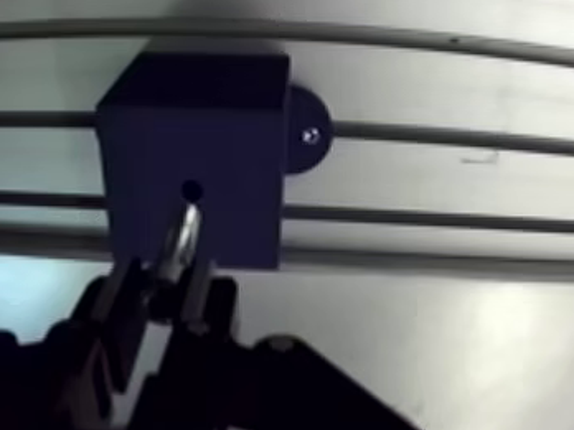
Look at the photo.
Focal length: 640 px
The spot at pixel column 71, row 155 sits 32.7cm from the camera.
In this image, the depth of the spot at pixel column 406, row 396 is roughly 40.3cm.
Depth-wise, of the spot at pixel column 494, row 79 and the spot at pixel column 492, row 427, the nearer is the spot at pixel column 494, row 79.
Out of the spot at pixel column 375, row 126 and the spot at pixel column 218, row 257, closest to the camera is the spot at pixel column 218, row 257.
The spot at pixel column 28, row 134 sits 32.1cm from the camera.
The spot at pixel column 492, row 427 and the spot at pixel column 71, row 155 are 33.6cm apart.
